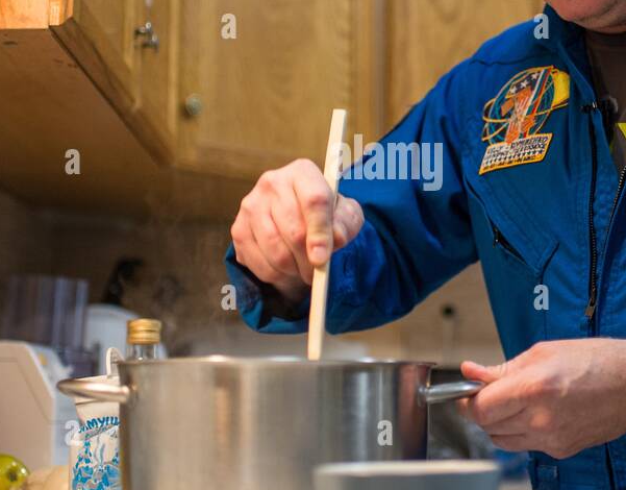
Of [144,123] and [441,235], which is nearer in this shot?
[441,235]

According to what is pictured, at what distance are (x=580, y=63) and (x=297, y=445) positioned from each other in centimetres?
57

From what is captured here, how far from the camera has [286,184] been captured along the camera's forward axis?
77cm

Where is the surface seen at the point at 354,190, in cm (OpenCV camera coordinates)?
(4, -5, 105)

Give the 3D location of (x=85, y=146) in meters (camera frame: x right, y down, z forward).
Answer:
(-0.30, -0.13, 1.55)

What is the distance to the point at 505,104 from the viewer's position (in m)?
1.03

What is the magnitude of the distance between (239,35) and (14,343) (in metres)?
0.67

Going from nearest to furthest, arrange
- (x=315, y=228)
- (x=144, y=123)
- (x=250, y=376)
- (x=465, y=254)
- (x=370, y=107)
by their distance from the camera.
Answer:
(x=250, y=376) < (x=315, y=228) < (x=465, y=254) < (x=144, y=123) < (x=370, y=107)

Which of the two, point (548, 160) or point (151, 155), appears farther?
point (151, 155)

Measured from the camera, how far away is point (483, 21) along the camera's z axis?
1988mm

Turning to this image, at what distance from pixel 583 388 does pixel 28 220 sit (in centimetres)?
159

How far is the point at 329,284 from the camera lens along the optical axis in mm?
970

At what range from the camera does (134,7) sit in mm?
1420

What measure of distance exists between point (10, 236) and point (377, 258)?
1131 mm

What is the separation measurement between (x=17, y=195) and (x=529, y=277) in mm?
1250

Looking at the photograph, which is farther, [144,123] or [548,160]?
[144,123]

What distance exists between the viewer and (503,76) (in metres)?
1.06

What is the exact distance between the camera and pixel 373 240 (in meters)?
1.01

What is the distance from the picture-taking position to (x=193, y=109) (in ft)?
5.72

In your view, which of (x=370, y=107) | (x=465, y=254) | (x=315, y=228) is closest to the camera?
(x=315, y=228)

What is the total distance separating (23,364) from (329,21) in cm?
85

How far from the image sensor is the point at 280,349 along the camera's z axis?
7.32 feet

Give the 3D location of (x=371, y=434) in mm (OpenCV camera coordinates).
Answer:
(28, 89, 543)
